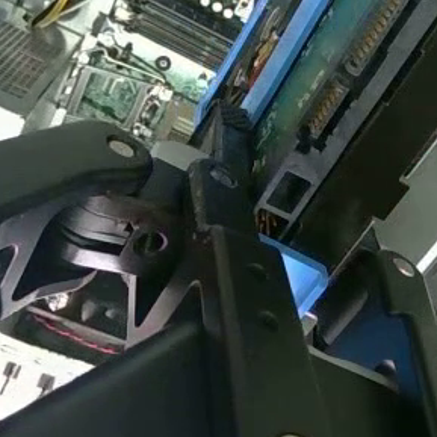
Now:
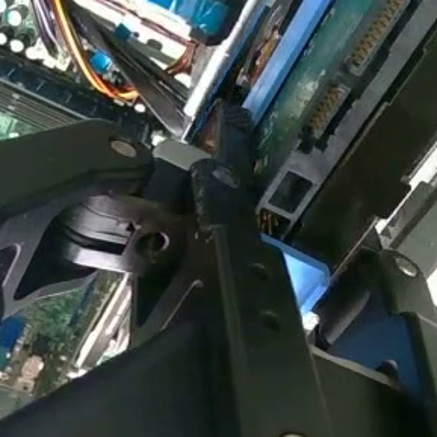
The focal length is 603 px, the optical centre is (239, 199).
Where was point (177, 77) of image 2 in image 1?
hidden
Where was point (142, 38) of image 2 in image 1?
out of view
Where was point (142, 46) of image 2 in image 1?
hidden
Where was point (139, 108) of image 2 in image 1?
hidden
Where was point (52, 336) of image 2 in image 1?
hidden
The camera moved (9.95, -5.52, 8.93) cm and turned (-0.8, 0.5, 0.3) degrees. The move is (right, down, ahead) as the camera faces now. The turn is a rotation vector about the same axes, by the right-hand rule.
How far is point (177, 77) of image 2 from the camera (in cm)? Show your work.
Same point in image 1: hidden, so can't triangulate
Estimated depth ≈ 28.7 cm
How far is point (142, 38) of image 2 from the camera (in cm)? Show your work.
Same point in image 1: out of view, so can't triangulate
Estimated depth ≈ 28.9 cm
